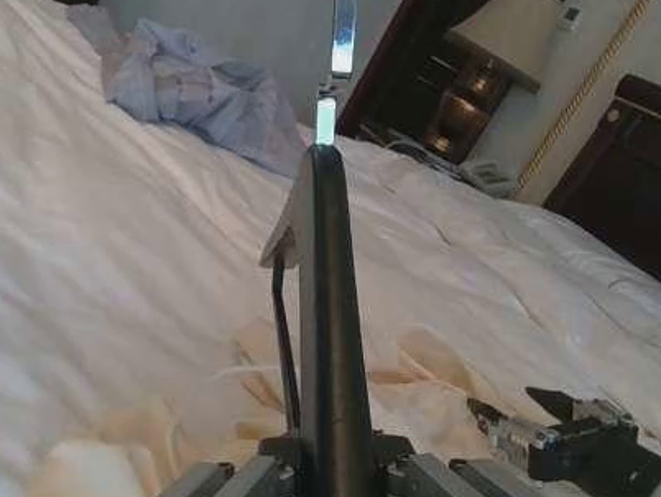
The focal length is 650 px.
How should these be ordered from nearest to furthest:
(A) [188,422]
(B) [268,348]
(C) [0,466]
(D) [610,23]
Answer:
(C) [0,466], (A) [188,422], (B) [268,348], (D) [610,23]

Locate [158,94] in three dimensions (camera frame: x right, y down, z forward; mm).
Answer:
(-254, -226, 964)

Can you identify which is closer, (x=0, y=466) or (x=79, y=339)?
(x=0, y=466)

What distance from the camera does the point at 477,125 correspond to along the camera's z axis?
9.075 feet

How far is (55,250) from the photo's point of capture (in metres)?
0.503

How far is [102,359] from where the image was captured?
41.8cm

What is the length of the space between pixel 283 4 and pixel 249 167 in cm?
282.1

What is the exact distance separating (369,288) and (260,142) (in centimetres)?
41.7

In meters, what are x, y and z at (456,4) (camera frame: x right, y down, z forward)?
(0.699, -1.360, 3.779)

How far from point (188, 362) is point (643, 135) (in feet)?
7.208

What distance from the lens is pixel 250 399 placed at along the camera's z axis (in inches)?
18.52

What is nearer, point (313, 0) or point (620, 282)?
point (620, 282)

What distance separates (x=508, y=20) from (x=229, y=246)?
7.199 feet

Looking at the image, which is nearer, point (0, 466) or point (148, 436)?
point (0, 466)

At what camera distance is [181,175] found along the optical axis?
81.8 cm

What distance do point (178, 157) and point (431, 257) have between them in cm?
45.9

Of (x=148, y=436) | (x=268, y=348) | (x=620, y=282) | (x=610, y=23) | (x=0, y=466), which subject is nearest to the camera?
(x=0, y=466)

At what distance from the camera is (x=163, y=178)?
2.504 ft

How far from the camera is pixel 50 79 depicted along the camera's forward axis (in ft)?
2.994

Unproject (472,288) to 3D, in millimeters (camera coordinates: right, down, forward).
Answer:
(229, 66, 1059)

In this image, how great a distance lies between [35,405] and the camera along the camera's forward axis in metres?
0.350

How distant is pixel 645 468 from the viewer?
410 mm

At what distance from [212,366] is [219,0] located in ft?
10.858
